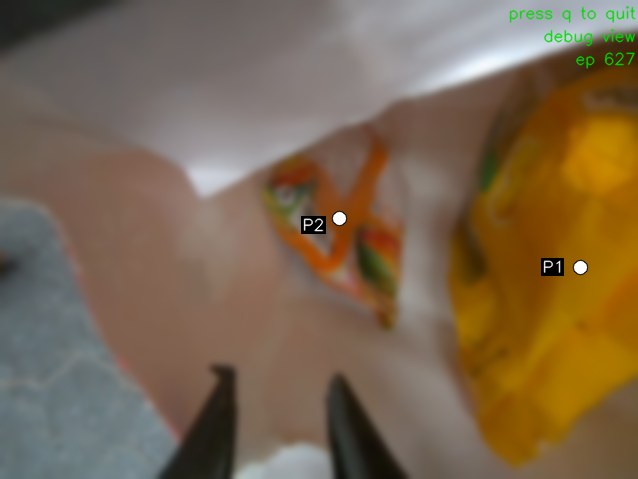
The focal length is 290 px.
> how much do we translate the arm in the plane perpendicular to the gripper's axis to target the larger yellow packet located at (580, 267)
97mm right, then 33mm up.
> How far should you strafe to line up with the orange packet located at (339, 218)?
39mm right.
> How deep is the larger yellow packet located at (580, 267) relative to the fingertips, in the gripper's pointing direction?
14mm.
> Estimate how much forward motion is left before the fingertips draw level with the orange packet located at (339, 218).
108mm.
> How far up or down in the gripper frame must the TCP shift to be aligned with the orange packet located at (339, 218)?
4mm up.
